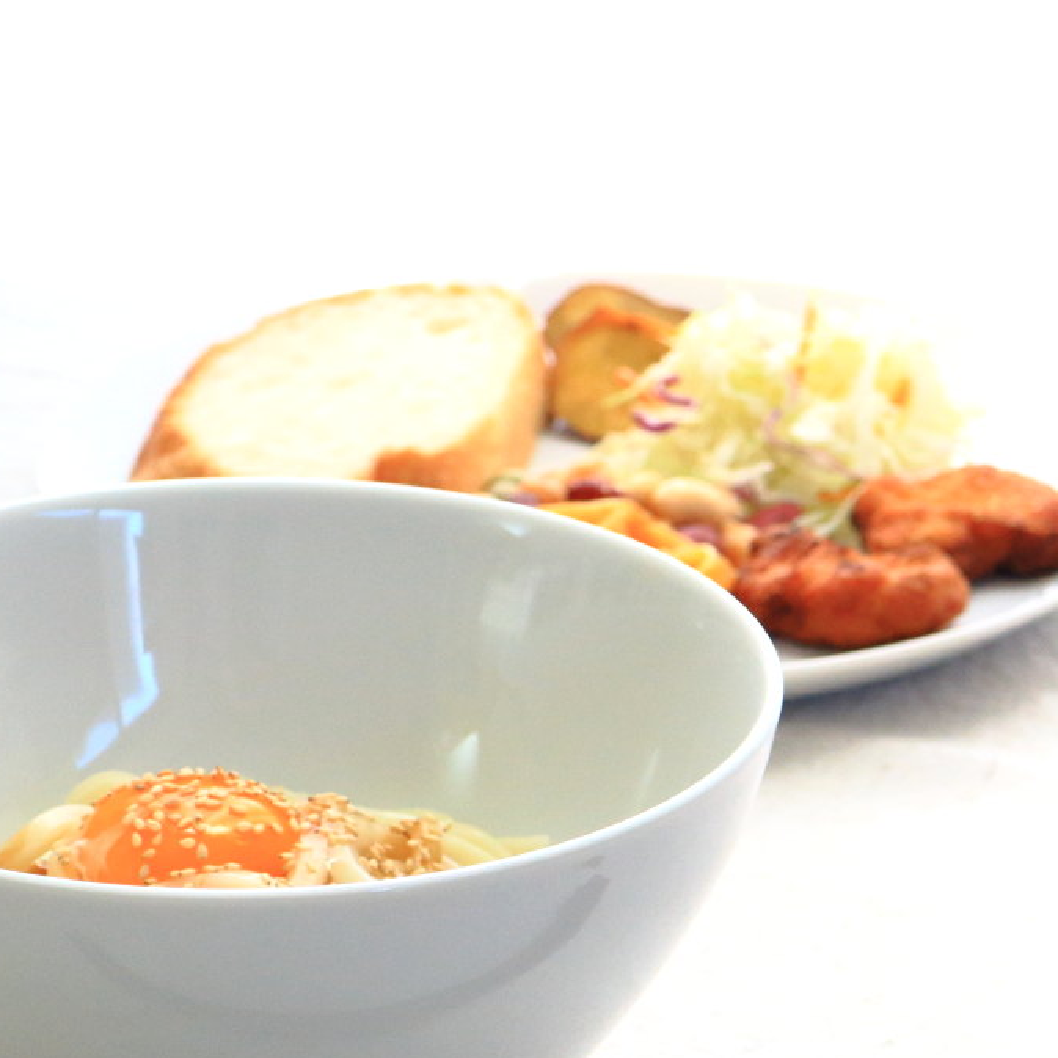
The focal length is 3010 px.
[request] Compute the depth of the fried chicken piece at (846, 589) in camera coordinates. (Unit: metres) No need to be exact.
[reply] 0.58 metres
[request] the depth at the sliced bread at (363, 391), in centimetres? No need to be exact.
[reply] 71 centimetres
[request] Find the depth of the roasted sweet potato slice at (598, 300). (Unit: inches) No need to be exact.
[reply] 29 inches
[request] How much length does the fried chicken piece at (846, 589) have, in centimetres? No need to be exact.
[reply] 4 centimetres
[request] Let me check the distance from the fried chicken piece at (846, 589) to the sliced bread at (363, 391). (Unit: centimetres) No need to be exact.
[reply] 16 centimetres
